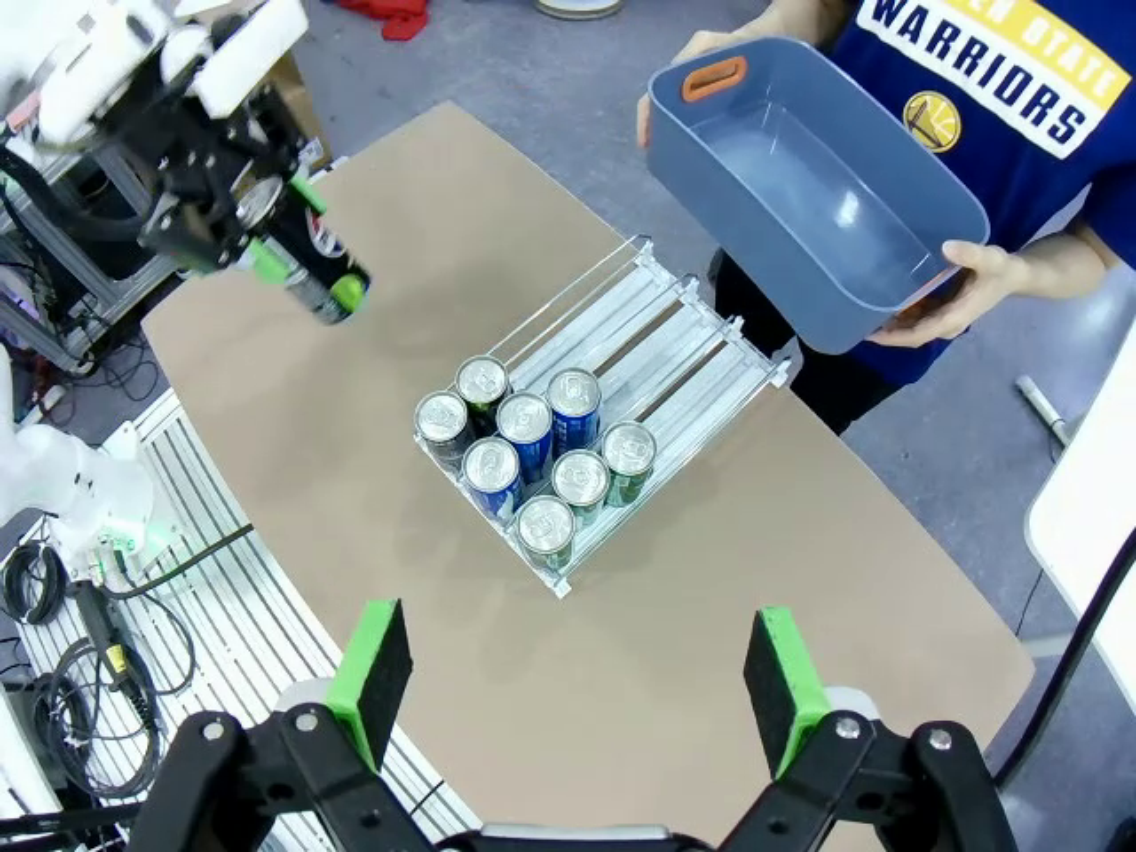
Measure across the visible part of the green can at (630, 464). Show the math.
Actual size ~ 4.2 cm
Endpoints: (607, 464), (654, 464)
Size in the image = 654 - 607 = 47 px
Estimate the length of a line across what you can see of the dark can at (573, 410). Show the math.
Actual size ~ 4.3 cm
Endpoints: (553, 413), (599, 407)
Size in the image = sqrt((599 - 553)**2 + (413 - 407)**2) = 46 px
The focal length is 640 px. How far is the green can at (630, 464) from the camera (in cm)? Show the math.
Distance = focal length * actual size / size in the image = 640 * 4.2 / 47 = 57.2 cm
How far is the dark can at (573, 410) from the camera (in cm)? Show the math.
Distance = focal length * actual size / size in the image = 640 * 4.3 / 46 = 59.8 cm
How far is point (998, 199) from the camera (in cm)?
50.4
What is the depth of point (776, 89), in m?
0.561
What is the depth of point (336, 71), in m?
2.133
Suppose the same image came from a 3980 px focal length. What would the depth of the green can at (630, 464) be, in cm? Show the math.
Distance = focal length * actual size / size in the image = 3980 * 4.2 / 47 = 355.7 cm
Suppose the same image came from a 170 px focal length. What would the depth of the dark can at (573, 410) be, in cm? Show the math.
Distance = focal length * actual size / size in the image = 170 * 4.3 / 46 = 15.9 cm
